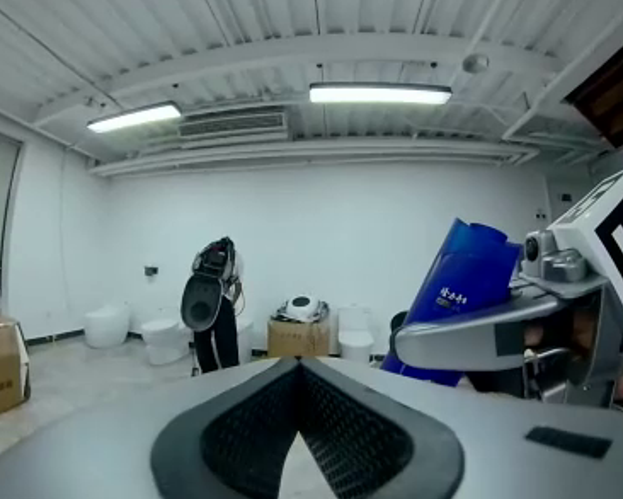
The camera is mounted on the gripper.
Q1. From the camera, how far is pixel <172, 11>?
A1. Somewhere near 48.3 in.

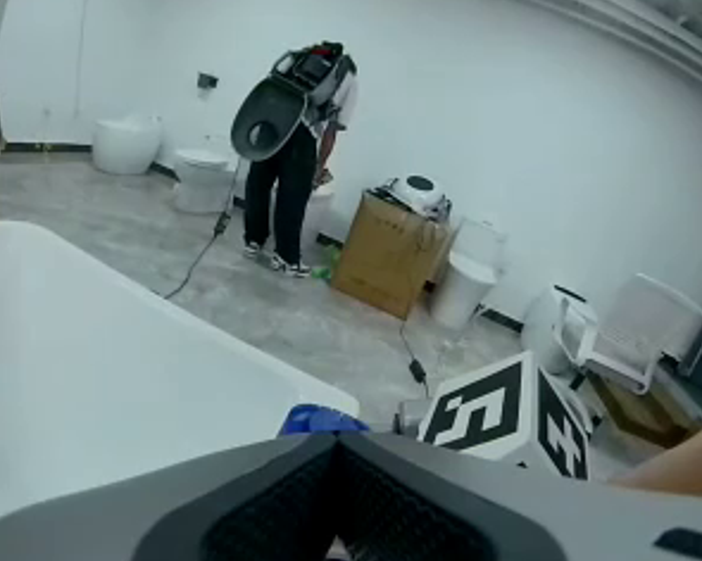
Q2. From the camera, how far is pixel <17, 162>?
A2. Somewhere near 86.9 in.

